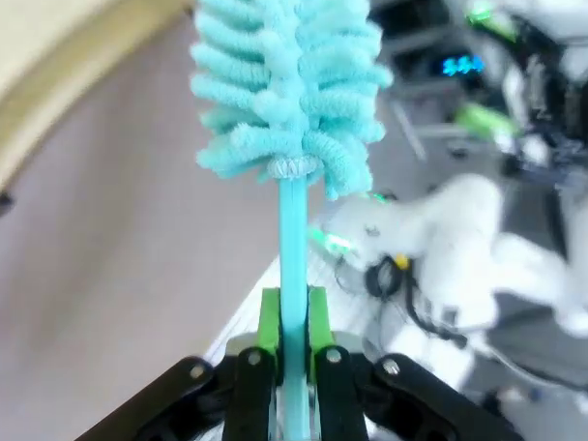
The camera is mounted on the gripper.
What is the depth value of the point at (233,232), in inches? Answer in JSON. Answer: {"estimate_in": 22.9}
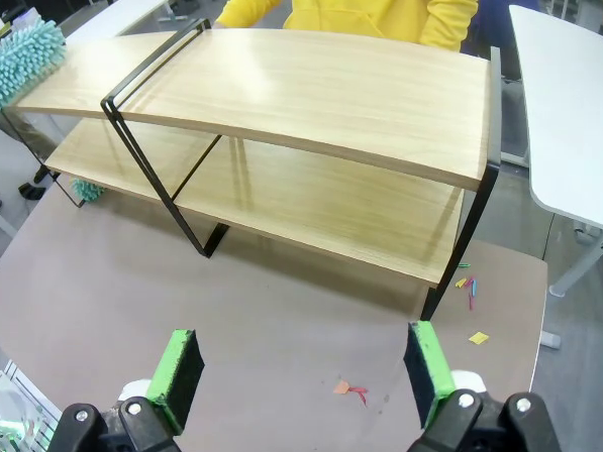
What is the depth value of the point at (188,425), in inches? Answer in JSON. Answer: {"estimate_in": 19.4}
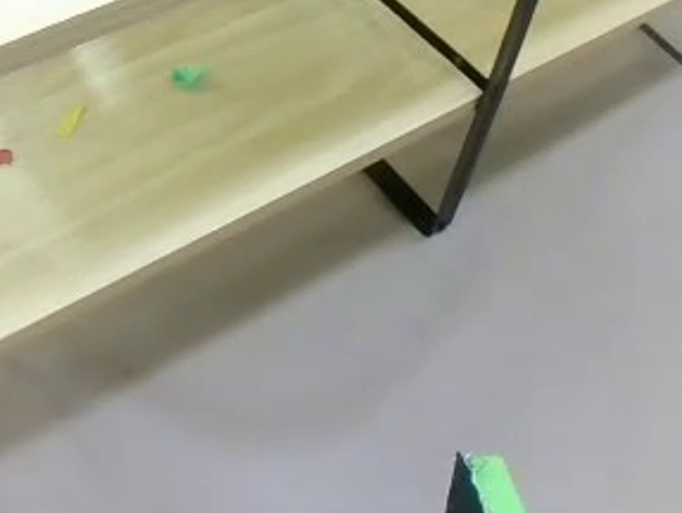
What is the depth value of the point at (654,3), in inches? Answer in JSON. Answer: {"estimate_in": 26.0}
